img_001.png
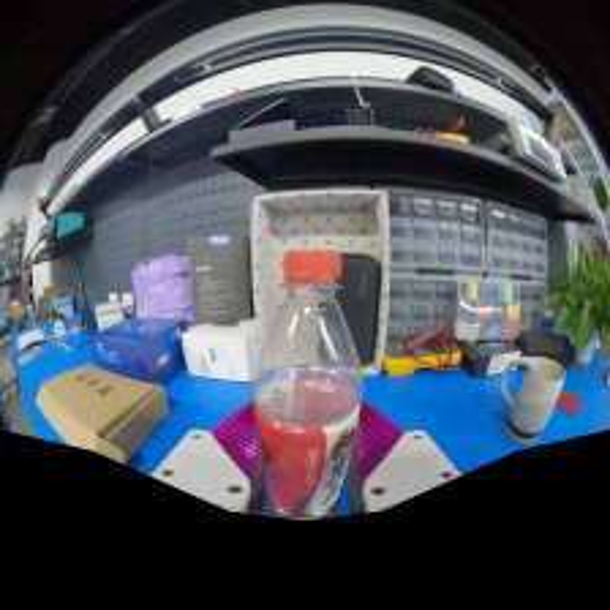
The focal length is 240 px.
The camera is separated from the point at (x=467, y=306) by 41.8 cm.
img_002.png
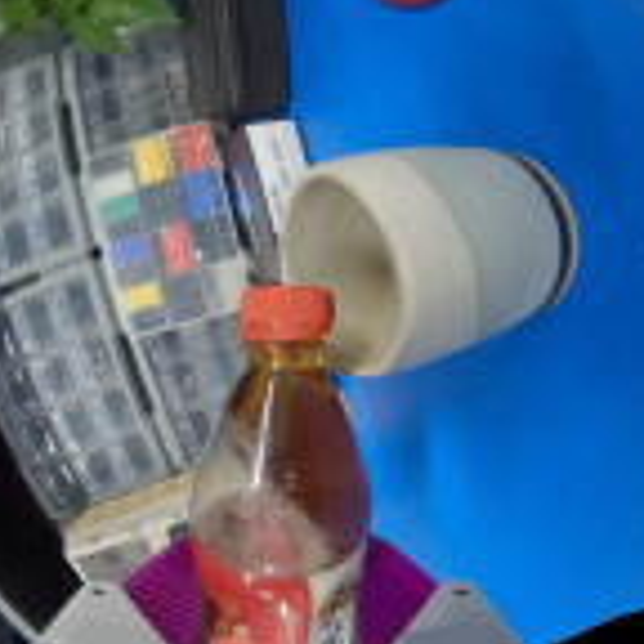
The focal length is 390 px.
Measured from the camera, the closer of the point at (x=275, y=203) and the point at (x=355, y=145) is the point at (x=355, y=145).
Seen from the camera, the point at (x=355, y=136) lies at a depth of 26.2 cm.
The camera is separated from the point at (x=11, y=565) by 26.4 cm.
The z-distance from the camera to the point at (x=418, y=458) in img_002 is 31.8 cm.
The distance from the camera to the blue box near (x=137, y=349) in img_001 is 33.3 cm.
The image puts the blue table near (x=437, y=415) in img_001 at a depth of 29.3 cm.
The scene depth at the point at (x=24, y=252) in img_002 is 31.5 cm.
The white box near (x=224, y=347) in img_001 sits 41.6 cm from the camera.
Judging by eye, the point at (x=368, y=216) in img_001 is 44.5 cm from the camera.
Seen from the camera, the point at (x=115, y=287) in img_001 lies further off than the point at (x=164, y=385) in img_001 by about 45.5 cm.
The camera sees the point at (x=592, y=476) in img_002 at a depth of 15.8 cm.
